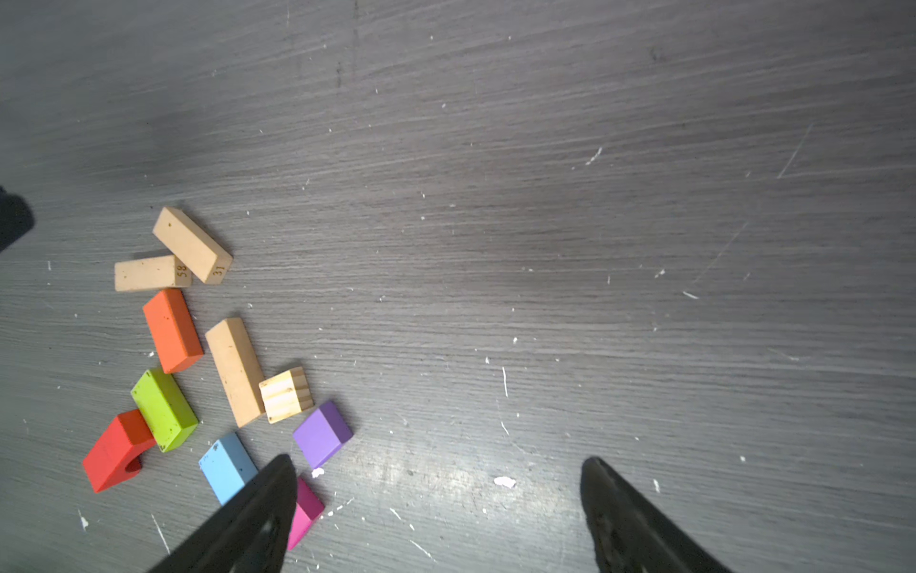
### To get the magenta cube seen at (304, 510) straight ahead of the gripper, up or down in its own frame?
For pointing at the magenta cube seen at (304, 510), the required vertical shift in gripper coordinates is down.

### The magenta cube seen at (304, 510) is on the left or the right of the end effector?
From the hand's current position, the magenta cube seen at (304, 510) is to the left.

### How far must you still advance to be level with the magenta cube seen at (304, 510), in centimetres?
Only counting the approach direction, the magenta cube seen at (304, 510) is forward of the fingertip plane by 7.2 centimetres.

